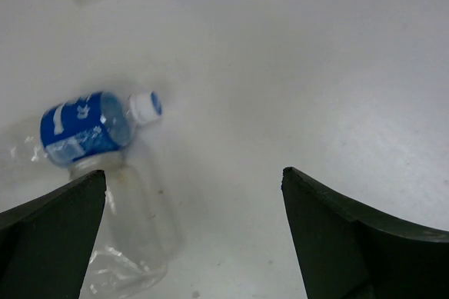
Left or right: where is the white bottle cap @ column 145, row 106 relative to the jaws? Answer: Left
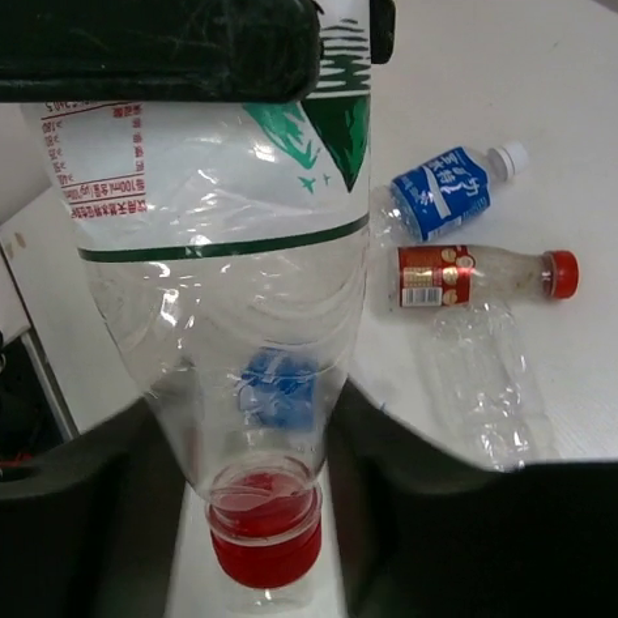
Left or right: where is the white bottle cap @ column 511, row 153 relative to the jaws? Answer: Right
